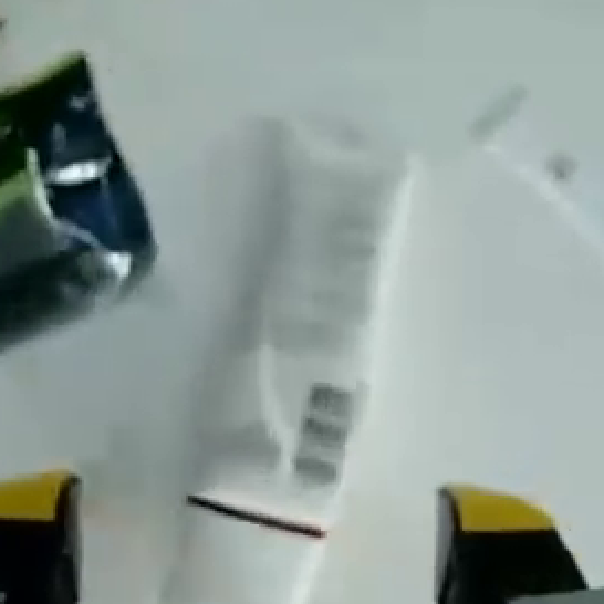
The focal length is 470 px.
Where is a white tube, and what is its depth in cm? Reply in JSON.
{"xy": [282, 441], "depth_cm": 12.1}
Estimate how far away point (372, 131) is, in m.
0.203
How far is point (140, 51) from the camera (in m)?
0.237
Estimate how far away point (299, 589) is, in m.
0.104
